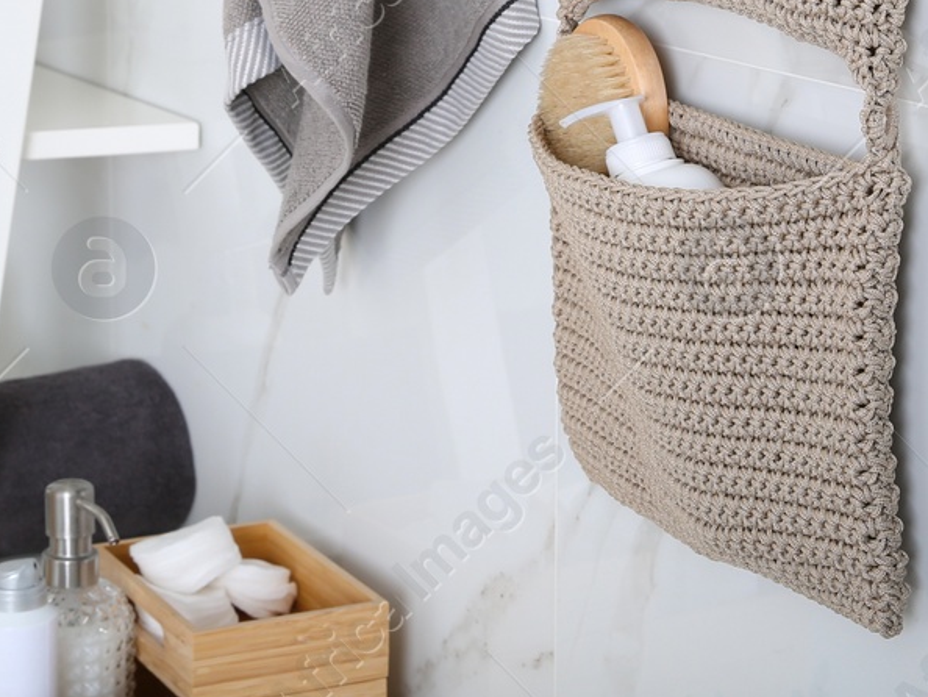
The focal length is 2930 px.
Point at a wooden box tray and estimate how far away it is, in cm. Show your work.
Pixel: (267, 644)
Endpoints: (141, 629), (391, 629)
Span in the image = 391 − 141 = 250 px
True span ≈ 14.9 cm
Depth = focal length × true span ÷ span in the image = 2930 × 14.9 ÷ 250 = 174.6 cm
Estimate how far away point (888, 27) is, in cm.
140.2
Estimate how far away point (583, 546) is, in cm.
165.3
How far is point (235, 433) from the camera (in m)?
2.05
